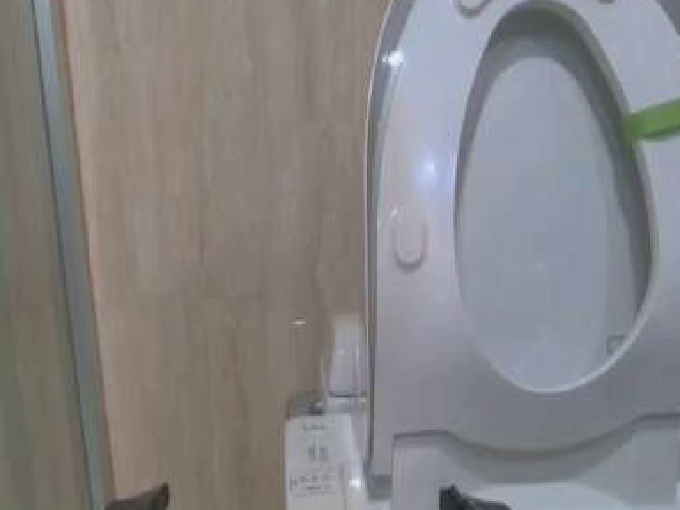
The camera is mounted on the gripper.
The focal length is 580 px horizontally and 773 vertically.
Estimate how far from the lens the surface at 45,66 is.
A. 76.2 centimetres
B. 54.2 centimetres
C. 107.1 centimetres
A. 76.2 centimetres
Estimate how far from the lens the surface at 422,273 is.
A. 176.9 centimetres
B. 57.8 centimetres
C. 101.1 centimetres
B. 57.8 centimetres
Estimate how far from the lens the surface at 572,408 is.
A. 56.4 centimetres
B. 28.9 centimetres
A. 56.4 centimetres
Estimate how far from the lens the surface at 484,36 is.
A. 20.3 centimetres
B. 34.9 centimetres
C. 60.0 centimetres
C. 60.0 centimetres
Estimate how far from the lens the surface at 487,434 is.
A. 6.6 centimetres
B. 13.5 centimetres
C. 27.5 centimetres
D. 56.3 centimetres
D. 56.3 centimetres
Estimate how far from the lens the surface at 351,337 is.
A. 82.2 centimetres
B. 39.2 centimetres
A. 82.2 centimetres
